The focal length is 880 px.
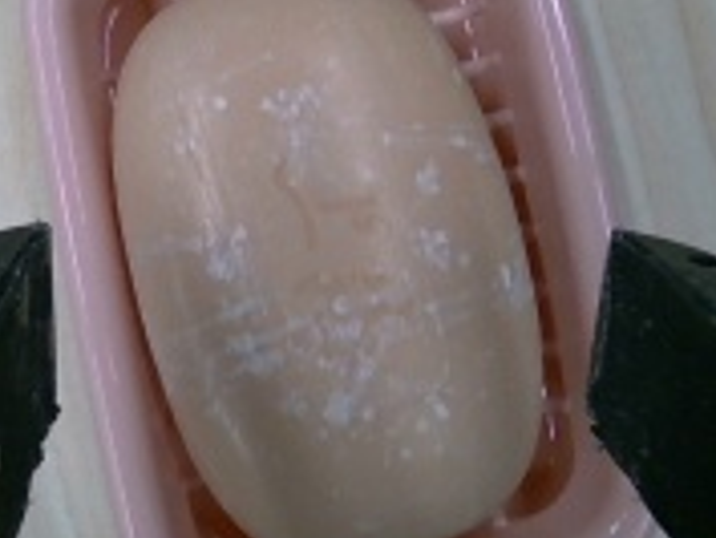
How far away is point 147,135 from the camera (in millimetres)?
127

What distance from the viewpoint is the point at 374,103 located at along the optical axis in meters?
0.13

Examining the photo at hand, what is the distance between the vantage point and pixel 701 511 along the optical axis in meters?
0.08

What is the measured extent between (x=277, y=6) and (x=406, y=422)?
6.3 centimetres

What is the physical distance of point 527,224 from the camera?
15.6 cm

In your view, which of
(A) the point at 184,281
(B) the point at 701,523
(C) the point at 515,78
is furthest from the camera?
(C) the point at 515,78

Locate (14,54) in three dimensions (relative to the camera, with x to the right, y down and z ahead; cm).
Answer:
(-6.6, -4.1, 16.1)

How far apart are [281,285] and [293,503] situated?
3.2 cm

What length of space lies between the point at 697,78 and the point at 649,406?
0.11 metres

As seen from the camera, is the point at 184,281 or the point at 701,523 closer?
the point at 701,523

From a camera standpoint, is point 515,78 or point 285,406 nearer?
point 285,406

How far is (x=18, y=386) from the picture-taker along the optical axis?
82 millimetres

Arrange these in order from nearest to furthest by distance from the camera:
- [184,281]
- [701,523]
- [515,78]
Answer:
[701,523], [184,281], [515,78]

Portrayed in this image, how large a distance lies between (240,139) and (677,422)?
0.07 meters

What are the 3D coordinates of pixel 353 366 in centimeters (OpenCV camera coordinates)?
(-0.1, 1.4, 12.6)

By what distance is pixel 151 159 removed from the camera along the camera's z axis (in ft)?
0.41

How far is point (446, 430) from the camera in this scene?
0.424 feet

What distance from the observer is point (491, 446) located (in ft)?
0.43

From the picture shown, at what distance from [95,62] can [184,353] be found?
48 mm

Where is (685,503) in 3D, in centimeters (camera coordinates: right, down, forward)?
(2.9, 2.1, 8.4)

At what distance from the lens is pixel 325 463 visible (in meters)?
0.13

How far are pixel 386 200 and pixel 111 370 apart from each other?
49 mm

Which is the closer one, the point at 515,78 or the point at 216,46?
the point at 216,46
